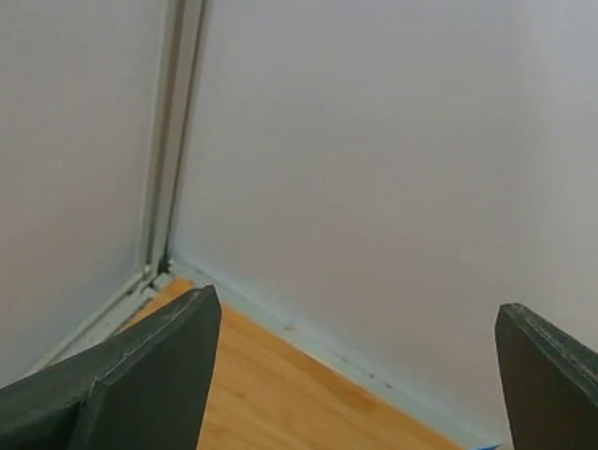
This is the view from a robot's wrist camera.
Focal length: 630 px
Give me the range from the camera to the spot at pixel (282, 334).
78.2 centimetres from the camera.
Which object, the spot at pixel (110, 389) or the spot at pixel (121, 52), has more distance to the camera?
The spot at pixel (121, 52).
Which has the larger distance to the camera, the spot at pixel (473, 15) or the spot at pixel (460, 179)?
The spot at pixel (460, 179), I'd say.
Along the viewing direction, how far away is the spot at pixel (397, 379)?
Its depth is about 76.5 centimetres.
